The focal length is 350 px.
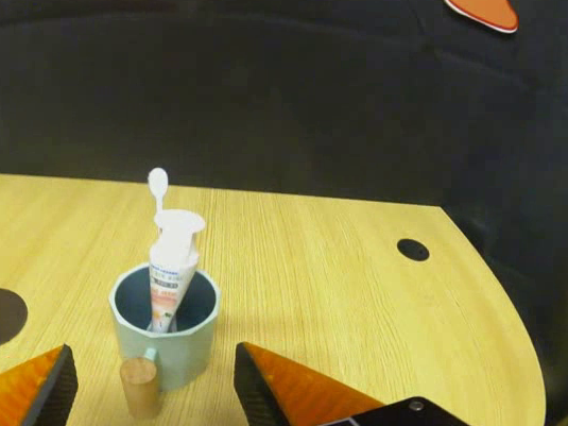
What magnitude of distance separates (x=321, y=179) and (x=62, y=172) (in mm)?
420

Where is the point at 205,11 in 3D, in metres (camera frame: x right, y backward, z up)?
(-0.069, -0.336, 0.274)

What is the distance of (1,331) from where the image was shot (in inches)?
8.00

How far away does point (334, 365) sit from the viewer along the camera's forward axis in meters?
0.277

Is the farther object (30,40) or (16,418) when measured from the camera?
(30,40)

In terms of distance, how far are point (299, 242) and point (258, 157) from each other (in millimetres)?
152

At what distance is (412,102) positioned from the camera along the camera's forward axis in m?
0.439

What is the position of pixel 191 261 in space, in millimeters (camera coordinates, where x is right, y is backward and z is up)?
(-47, -169, -29)

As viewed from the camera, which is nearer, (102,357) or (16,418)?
(16,418)

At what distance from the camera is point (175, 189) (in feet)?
1.620

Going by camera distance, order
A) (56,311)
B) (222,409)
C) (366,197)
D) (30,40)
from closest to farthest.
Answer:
1. (222,409)
2. (56,311)
3. (30,40)
4. (366,197)

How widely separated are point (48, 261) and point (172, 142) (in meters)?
0.256

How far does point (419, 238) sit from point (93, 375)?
0.461 metres

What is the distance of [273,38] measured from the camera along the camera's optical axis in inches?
14.56

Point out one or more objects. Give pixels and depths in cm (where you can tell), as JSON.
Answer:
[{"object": "tabletop", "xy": [314, 283], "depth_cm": 37.0}, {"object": "toothbrush", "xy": [157, 188]}, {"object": "toothpaste", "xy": [172, 276], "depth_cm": 16.6}, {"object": "cup", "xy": [164, 343], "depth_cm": 17.6}]

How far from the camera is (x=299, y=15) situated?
1.153 ft

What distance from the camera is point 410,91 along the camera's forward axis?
0.428 meters

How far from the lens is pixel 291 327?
1.014 ft
